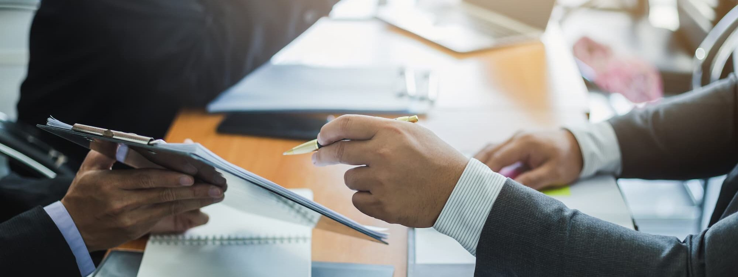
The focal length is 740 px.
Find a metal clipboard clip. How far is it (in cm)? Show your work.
Location: (115, 134)
Edge pixels: (71, 126), (162, 141)
Apparent size = sqrt((162 - 71)^2 + (141 - 126)^2) = 92 px
True size ≈ 8.1 cm
Depth = focal length * true size / apparent size = 740 * 8.1 / 92 = 65.2 cm
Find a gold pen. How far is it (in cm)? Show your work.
Location: (317, 146)
Edge pixels: (282, 153), (416, 116)
Apparent size = sqrt((416 - 282)^2 + (153 - 116)^2) = 139 px
True size ≈ 14.1 cm
Depth = focal length * true size / apparent size = 740 * 14.1 / 139 = 75.1 cm
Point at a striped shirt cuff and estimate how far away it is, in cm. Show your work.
Location: (470, 204)
Edge pixels: (456, 240), (486, 165)
Apparent size = sqrt((486 - 456)^2 + (240 - 165)^2) = 81 px
True size ≈ 7.8 cm
Depth = focal length * true size / apparent size = 740 * 7.8 / 81 = 71.3 cm
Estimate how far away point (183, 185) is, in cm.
75.0
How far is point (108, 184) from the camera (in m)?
0.767
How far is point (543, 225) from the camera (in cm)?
70.2
